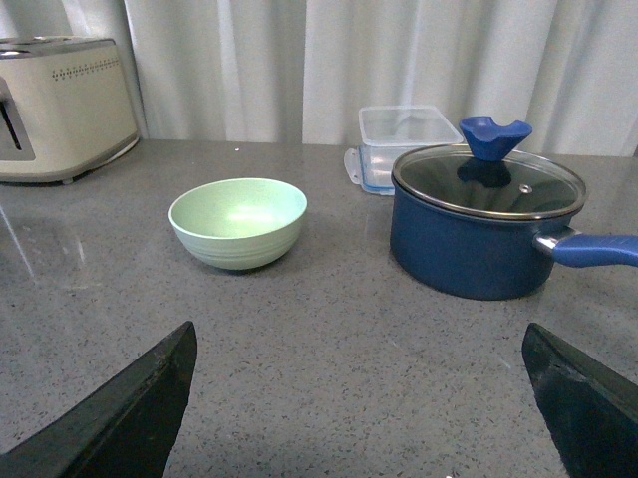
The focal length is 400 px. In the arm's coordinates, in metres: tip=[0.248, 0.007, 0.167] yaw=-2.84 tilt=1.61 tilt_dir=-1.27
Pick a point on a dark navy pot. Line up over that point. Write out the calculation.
Dark navy pot: at (482, 226)
Going straight down, the gripper lands: below the image
Error right in the image ~ 0.116 m
Error up in the image ~ 0.199 m
Image right, in the arm's axes = (cos(yaw), sin(yaw)) = (cos(-2.84), sin(-2.84)) = (-0.955, -0.297)
Image up, in the arm's axes = (-sin(yaw), cos(yaw)) = (0.297, -0.955)
Move = error right * image right + error up * image up = 0.116 * (-0.955, -0.297) + 0.199 * (0.297, -0.955) = (-0.052, -0.224) m
Goal = tip + move = (0.248, 0.007) + (-0.052, -0.224) = (0.196, -0.217) m
Distance to move = sqrt((-0.052)**2 + (-0.224)**2) = 0.230 m
Lined up already (within 0.02 m)? 0.230 >= 0.02, so no
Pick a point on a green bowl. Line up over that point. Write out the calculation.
Green bowl: at (236, 220)
Going straight down, the gripper lands: below the image
Error right in the image ~ -0.104 m
Error up in the image ~ 0.328 m
Image right, in the arm's axes = (cos(yaw), sin(yaw)) = (cos(-2.84), sin(-2.84)) = (-0.955, -0.297)
Image up, in the arm's axes = (-sin(yaw), cos(yaw)) = (0.297, -0.955)
Move = error right * image right + error up * image up = -0.104 * (-0.955, -0.297) + 0.328 * (0.297, -0.955) = (0.197, -0.282) m
Goal = tip + move = (0.248, 0.007) + (0.197, -0.282) = (0.445, -0.275) m
Distance to move = sqrt(0.197**2 + (-0.282)**2) = 0.344 m
Lined up already (within 0.02 m)? 0.344 >= 0.02, so no
